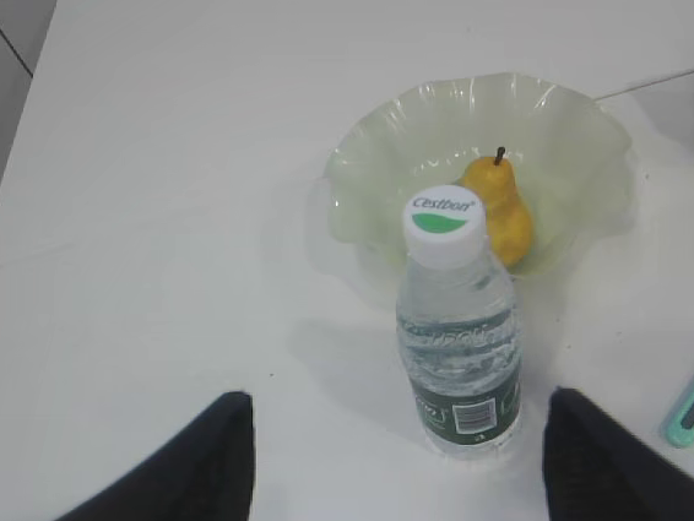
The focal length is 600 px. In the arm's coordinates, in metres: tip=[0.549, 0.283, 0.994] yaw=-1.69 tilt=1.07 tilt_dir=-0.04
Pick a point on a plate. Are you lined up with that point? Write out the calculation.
Plate: at (583, 136)
Where the gripper would land, going straight down: below the image
Error right in the image: about 0.117 m
Error up in the image: about 0.317 m
Image right, in the arm's axes = (cos(yaw), sin(yaw)) = (cos(-1.69), sin(-1.69)) = (-0.119, -0.993)
Image up, in the arm's axes = (-sin(yaw), cos(yaw)) = (0.993, -0.119)
Move = error right * image right + error up * image up = 0.117 * (-0.119, -0.993) + 0.317 * (0.993, -0.119) = (0.301, -0.154) m
Target = tip + move = (0.549, 0.283) + (0.301, -0.154) = (0.850, 0.129) m
Length of the move = sqrt(0.301^2 + (-0.154)^2) = 0.338 m
Lined up (within 0.02 m)? 0.338 >= 0.02, so no
